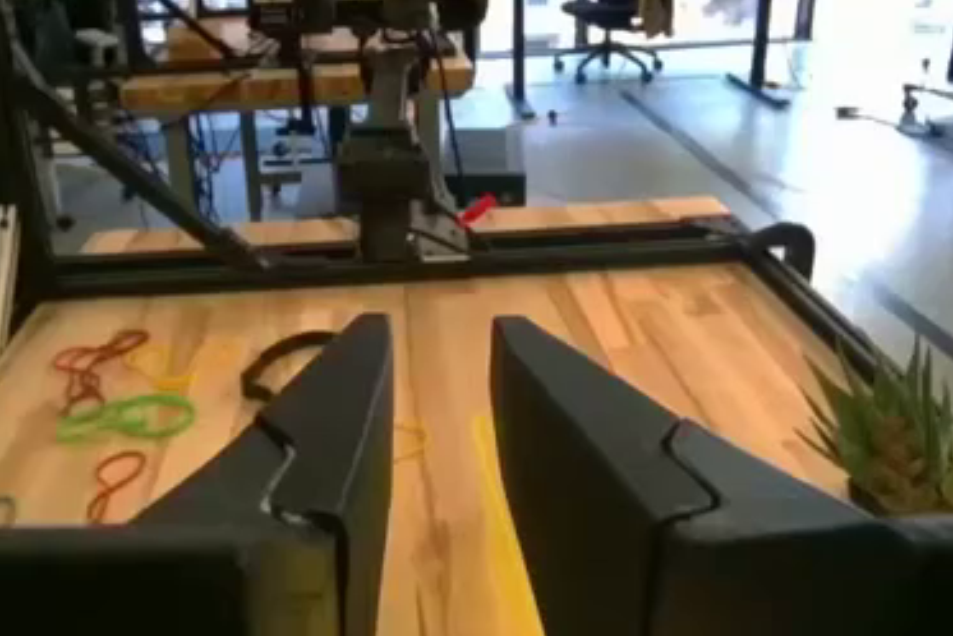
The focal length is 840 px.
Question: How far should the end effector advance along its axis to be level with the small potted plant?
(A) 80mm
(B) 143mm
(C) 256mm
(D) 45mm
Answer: C

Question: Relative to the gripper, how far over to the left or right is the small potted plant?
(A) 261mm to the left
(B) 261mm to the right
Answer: B

